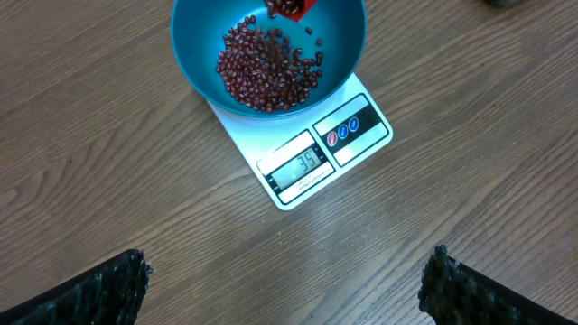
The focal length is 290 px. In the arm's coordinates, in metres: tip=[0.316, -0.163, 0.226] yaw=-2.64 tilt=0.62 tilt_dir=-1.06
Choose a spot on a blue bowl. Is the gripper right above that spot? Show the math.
Blue bowl: at (203, 18)
Where the gripper would land: (291, 228)
Offset right in the picture ≈ -0.086 m
Offset up in the picture ≈ 0.205 m
Picture right, in the arm's axes = (cos(yaw), sin(yaw)) = (cos(-2.64), sin(-2.64)) = (-0.877, -0.481)
Picture up, in the arm's axes = (-sin(yaw), cos(yaw)) = (0.481, -0.877)
Move = offset right * picture right + offset up * picture up = -0.086 * (-0.877, -0.481) + 0.205 * (0.481, -0.877) = (0.174, -0.138) m
Goal = tip + move = (0.316, -0.163) + (0.174, -0.138) = (0.490, -0.301) m
Distance to move = sqrt(0.174^2 + (-0.138)^2) = 0.222 m
Lined up (within 0.02 m)? 0.222 >= 0.02, so no
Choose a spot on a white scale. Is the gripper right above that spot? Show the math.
White scale: at (302, 149)
Where the gripper would land: (291, 228)
Offset right in the picture ≈ 0.011 m
Offset up in the picture ≈ 0.085 m
Picture right, in the arm's axes = (cos(yaw), sin(yaw)) = (cos(-2.64), sin(-2.64)) = (-0.877, -0.481)
Picture up, in the arm's axes = (-sin(yaw), cos(yaw)) = (0.481, -0.877)
Move = offset right * picture right + offset up * picture up = 0.011 * (-0.877, -0.481) + 0.085 * (0.481, -0.877) = (0.031, -0.080) m
Goal = tip + move = (0.316, -0.163) + (0.031, -0.080) = (0.347, -0.243) m
Distance to move = sqrt(0.031^2 + (-0.080)^2) = 0.086 m
Lined up (within 0.02 m)? 0.086 >= 0.02, so no
